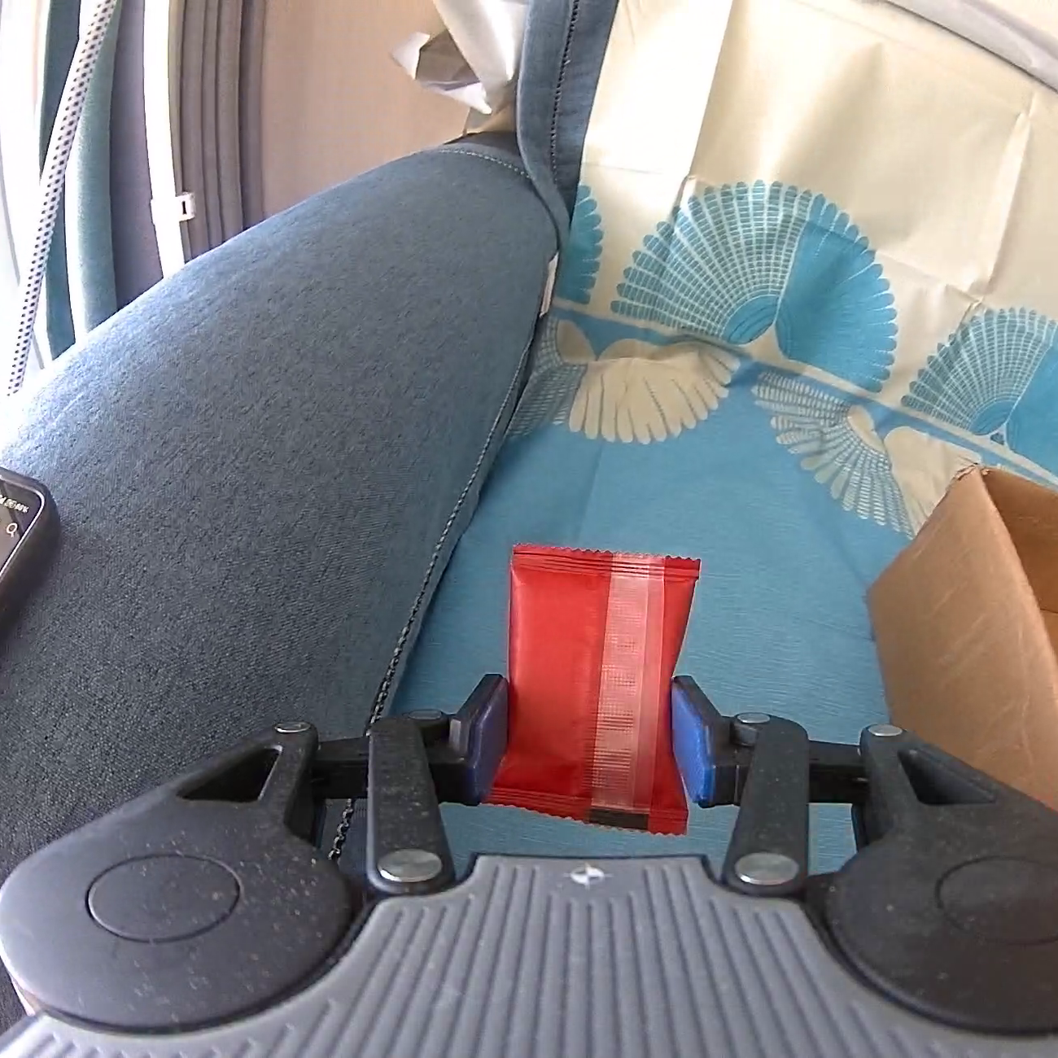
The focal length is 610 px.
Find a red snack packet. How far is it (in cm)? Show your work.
Position in the image: (599, 622)
Opposite edges: (586, 821), (612, 552)
Span in pixels = √((612 - 586)² + (821 - 552)²) = 270 px
Real span ≈ 6.9 cm
Distance = focal length × real span / span in pixels = 610 × 6.9 / 270 = 15.6 cm
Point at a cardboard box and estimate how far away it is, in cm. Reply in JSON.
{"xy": [1015, 570], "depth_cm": 24.3}
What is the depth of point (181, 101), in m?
0.42
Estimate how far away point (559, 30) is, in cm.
37.2
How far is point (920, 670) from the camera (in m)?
0.31
